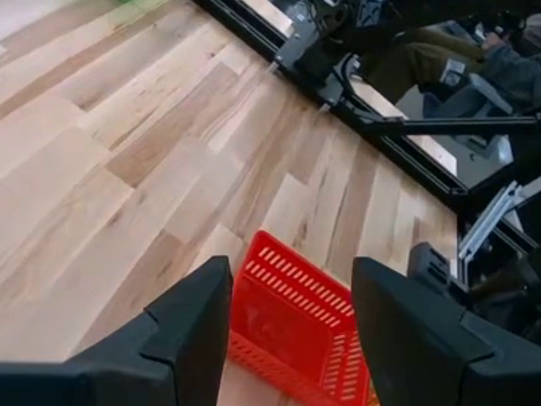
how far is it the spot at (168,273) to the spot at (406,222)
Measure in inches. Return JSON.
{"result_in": 16.2}

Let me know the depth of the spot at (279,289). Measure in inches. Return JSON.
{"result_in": 17.4}

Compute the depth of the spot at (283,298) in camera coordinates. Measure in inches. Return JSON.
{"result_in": 17.7}

